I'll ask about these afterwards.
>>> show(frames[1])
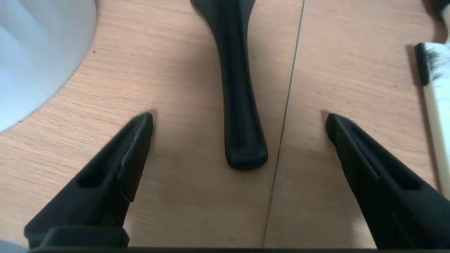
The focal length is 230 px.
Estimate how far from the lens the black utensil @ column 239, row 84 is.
13.2 centimetres
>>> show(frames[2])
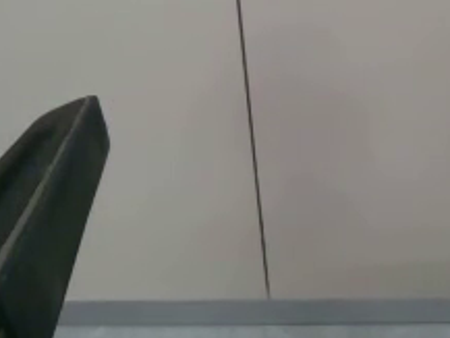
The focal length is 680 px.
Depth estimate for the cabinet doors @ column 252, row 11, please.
58.8 centimetres
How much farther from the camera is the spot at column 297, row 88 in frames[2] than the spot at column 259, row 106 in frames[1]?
48.9 centimetres
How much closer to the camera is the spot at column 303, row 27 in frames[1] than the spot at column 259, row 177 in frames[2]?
54.5 centimetres
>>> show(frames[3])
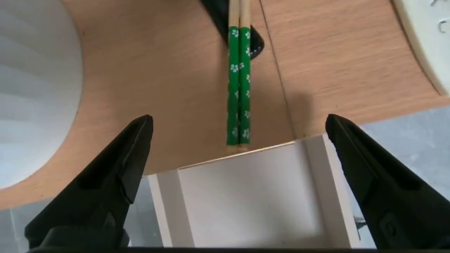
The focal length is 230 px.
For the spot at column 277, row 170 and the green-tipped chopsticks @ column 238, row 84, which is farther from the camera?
The spot at column 277, row 170
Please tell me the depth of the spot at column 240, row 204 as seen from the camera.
55.7 centimetres
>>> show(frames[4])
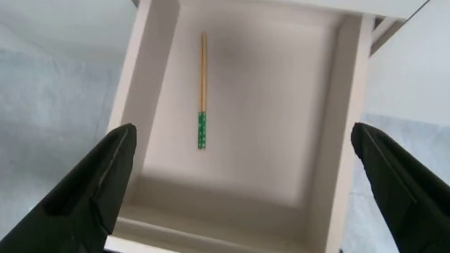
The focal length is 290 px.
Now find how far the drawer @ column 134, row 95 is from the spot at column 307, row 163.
32.2 centimetres
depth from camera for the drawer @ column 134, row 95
45.1 centimetres
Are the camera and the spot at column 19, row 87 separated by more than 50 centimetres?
Yes
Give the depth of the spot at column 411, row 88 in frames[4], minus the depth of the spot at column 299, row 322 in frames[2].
-31.3 centimetres
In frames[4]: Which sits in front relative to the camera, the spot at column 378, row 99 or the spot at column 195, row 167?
The spot at column 195, row 167
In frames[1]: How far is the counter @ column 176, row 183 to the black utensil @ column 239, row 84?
6.5 centimetres
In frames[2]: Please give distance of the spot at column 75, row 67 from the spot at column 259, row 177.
20.9 centimetres
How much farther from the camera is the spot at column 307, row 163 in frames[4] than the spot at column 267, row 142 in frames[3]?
35.6 centimetres
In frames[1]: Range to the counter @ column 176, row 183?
12.3 centimetres
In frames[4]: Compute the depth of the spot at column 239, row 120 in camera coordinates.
54.7 centimetres
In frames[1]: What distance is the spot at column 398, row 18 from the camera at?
16.0 centimetres
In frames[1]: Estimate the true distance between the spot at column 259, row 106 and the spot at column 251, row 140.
3.0 centimetres
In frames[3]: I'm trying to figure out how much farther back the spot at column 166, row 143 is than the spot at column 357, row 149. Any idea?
7.0 centimetres
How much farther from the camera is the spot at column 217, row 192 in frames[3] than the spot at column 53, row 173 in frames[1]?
43.8 centimetres
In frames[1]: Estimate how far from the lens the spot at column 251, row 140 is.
12.3 centimetres
